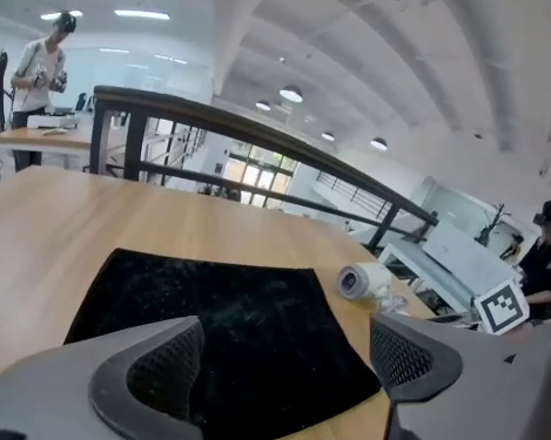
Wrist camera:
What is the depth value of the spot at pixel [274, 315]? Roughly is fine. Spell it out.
Twenty-three centimetres
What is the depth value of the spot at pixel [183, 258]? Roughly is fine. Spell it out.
Twenty-seven centimetres
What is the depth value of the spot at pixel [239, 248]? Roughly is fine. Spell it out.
Thirty-six centimetres
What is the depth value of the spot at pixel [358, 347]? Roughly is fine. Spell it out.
Twenty-two centimetres
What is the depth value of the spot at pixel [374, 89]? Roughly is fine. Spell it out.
Four hundred thirteen centimetres
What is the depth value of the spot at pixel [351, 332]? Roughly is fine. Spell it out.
Twenty-five centimetres
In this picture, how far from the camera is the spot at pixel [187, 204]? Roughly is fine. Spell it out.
Forty-five centimetres
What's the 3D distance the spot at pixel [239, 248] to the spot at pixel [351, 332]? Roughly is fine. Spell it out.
Twenty-six centimetres
